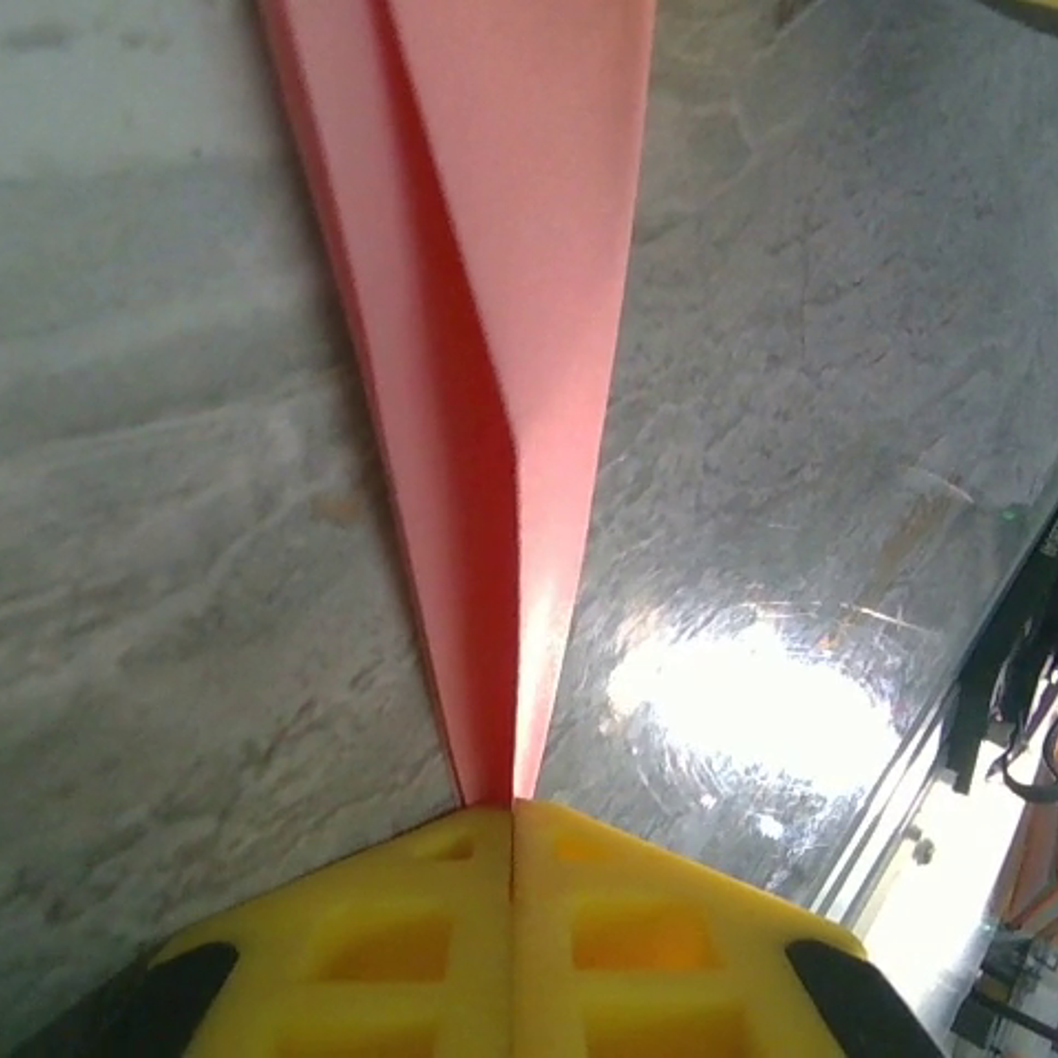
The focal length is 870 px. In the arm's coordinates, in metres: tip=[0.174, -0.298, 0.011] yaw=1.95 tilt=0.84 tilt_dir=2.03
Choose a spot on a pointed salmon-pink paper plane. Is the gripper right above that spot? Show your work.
Pointed salmon-pink paper plane: pixel (470, 131)
Where the gripper would land: (488, 844)
Gap right in the image ≈ -0.004 m
Gap up in the image ≈ 0.071 m
Image right, in the arm's axes = (cos(yaw), sin(yaw)) = (cos(1.95), sin(1.95)) = (-0.370, 0.929)
Image up, in the arm's axes = (-sin(yaw), cos(yaw)) = (-0.929, -0.370)
Move = gap right × image right + gap up × image up = -0.004 × (-0.370, 0.929) + 0.071 × (-0.929, -0.370) = (-0.064, -0.030) m
Target = tip + move = (0.174, -0.298) + (-0.064, -0.030) = (0.110, -0.328) m
Length of the move = √((-0.064)² + (-0.030)²) = 0.071 m
Lined up (within 0.02 m)? 0.071 ≥ 0.02, so no
